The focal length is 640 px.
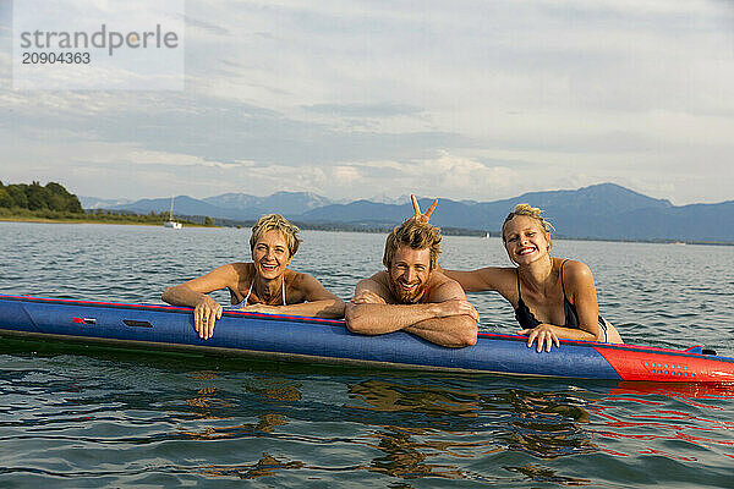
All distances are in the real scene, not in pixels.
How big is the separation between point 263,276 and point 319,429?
2.17 m

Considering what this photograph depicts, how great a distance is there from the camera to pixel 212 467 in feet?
13.3

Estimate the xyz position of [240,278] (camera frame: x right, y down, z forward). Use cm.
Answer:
(-138, 37, 695)

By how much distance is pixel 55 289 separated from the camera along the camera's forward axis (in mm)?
13422

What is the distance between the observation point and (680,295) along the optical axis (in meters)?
18.2

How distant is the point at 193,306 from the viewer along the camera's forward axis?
21.5 feet

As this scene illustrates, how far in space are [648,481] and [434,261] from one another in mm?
2466

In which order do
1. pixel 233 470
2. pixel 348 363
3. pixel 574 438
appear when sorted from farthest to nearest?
1. pixel 348 363
2. pixel 574 438
3. pixel 233 470

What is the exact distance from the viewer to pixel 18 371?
6223 mm

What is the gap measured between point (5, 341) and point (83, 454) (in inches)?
152

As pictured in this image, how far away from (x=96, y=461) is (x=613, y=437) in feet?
12.4

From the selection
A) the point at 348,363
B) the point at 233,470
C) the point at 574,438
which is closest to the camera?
the point at 233,470

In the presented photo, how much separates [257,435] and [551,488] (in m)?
2.06

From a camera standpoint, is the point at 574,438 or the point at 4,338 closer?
the point at 574,438

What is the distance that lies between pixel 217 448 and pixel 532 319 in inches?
144

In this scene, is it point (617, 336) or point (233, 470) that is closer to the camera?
point (233, 470)

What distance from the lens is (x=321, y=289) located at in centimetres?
692

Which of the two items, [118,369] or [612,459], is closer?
[612,459]

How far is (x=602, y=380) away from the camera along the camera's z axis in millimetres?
6355

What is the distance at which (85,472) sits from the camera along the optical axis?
3.91 meters

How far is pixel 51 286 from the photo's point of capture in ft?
45.3

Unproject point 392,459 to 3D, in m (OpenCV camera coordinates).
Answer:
(0.17, 1.45, 4.29)

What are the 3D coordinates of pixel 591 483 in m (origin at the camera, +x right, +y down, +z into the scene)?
(1.43, 1.52, 4.05)
